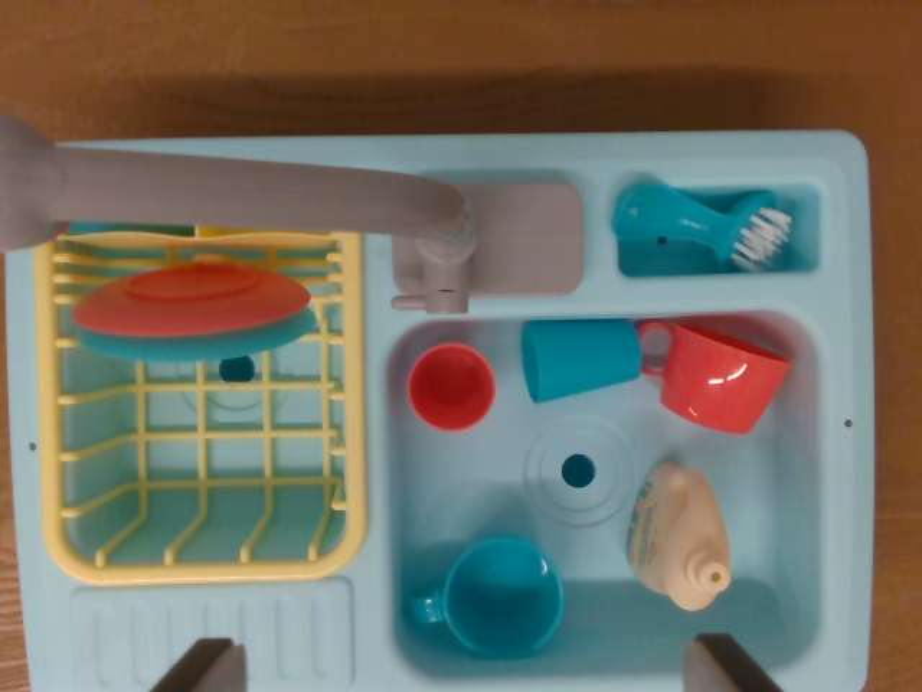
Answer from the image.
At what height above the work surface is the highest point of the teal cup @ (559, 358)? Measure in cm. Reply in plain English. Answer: Its top is 8.3cm up.
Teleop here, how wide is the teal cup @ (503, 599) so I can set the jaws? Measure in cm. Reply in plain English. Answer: Somewhere near 5.7cm.
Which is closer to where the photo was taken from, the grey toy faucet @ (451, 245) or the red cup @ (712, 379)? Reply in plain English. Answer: the grey toy faucet
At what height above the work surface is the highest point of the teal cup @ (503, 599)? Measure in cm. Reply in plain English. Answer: It reaches 9.1cm.
